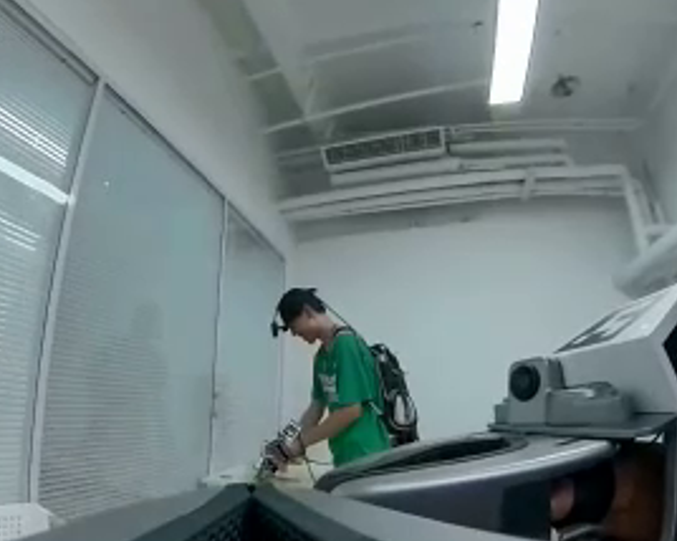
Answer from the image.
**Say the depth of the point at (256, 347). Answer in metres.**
2.50 meters.

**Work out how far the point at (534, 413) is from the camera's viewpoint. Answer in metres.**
0.17 meters.

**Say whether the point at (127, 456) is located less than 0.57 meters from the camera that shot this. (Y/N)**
N.

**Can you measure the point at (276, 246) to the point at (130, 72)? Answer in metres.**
1.81 meters.

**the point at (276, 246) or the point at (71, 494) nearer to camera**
The point at (71, 494).

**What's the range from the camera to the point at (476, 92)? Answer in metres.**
2.93 meters.

